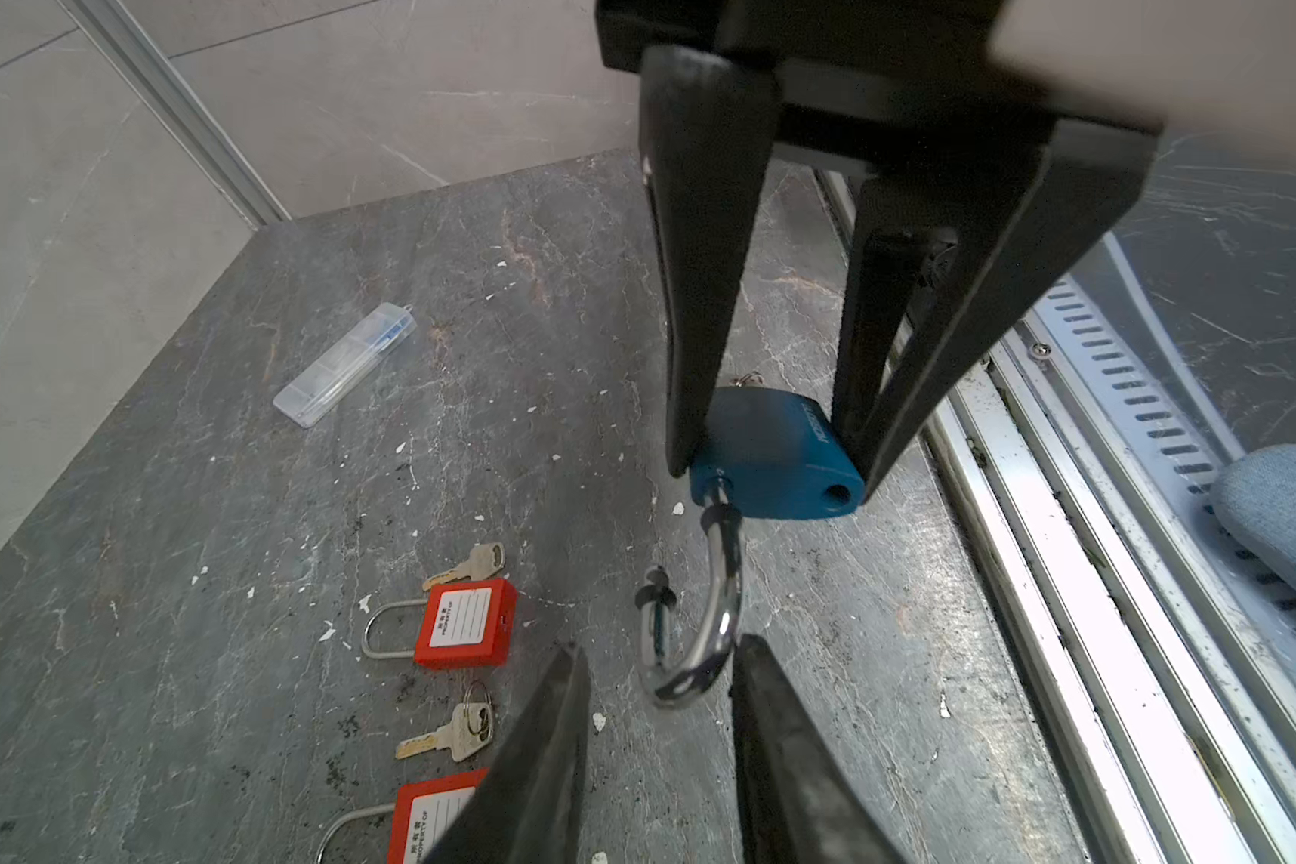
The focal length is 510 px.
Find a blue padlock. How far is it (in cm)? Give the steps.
Position in the image: (779, 459)
Edge pixels: (700, 446), (852, 463)
Size in the image = sqrt((852 - 700)**2 + (463 - 446)**2) = 153 px
True size ~ 3.3 cm
Distance = focal length * true size / size in the image = 510 * 3.3 / 153 = 11.0 cm
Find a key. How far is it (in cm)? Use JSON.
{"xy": [452, 736], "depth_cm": 25.9}
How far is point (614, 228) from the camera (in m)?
0.519
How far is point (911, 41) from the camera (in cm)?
7.0
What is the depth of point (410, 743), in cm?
26.1
